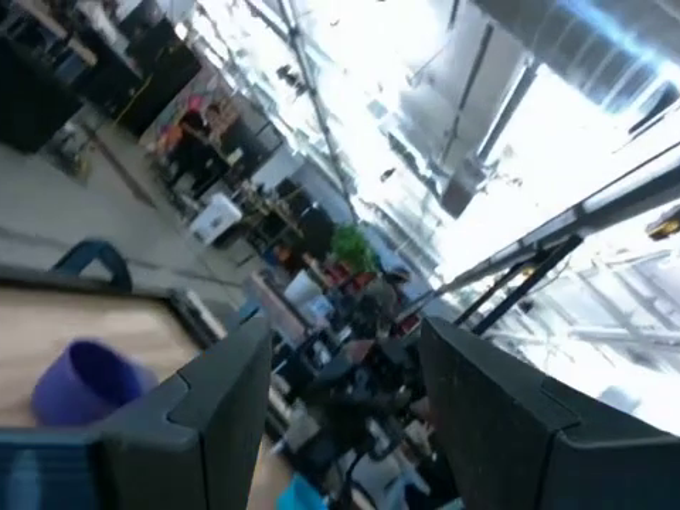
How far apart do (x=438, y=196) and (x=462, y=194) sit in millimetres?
393

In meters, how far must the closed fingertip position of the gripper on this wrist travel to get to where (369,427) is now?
0.525

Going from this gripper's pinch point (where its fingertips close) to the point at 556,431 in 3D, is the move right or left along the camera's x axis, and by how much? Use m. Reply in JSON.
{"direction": "right", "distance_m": 0.025}

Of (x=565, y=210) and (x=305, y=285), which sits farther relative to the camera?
(x=565, y=210)

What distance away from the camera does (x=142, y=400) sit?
0.207 feet

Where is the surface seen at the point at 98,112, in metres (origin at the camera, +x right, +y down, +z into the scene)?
(-2.575, -1.517, 4.715)

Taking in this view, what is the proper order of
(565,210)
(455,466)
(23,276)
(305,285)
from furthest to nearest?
(565,210)
(305,285)
(23,276)
(455,466)

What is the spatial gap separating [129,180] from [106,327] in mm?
4931

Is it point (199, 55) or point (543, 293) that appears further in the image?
point (199, 55)

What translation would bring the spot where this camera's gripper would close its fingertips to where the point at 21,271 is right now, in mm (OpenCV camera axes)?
(-347, -2, 362)

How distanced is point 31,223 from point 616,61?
3.160 metres

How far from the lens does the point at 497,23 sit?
2.477 m

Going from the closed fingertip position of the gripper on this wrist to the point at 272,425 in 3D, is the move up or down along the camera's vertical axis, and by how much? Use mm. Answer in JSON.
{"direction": "down", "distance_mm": 257}

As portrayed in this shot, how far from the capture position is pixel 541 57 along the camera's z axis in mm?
2442

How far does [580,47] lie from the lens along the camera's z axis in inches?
88.67

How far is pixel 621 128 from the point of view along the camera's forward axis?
2433 millimetres

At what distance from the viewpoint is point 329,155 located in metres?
5.342

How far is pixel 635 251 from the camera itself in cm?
343.4

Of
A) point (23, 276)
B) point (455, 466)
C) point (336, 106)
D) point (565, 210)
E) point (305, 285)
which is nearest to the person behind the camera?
point (455, 466)

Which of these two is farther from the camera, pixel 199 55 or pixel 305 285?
pixel 199 55

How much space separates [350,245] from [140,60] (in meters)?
3.848

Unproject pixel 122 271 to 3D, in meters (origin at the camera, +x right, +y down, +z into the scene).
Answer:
(-0.314, 0.024, 0.641)

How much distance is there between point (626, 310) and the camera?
415.3 cm

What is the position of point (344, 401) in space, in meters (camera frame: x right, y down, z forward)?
(0.005, 0.186, 0.581)

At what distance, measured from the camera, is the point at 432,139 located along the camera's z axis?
456.9 cm

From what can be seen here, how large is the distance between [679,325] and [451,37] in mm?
2888

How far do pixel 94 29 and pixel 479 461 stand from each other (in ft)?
14.599
